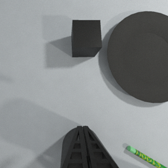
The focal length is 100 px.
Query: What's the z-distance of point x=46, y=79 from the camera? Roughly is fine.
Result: about 19cm
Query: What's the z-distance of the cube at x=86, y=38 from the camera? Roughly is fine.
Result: about 17cm
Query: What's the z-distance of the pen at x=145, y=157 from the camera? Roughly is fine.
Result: about 20cm
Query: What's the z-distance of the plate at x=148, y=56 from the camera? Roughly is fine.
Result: about 23cm
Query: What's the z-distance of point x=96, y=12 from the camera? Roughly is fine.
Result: about 22cm
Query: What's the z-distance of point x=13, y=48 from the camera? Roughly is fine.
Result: about 19cm
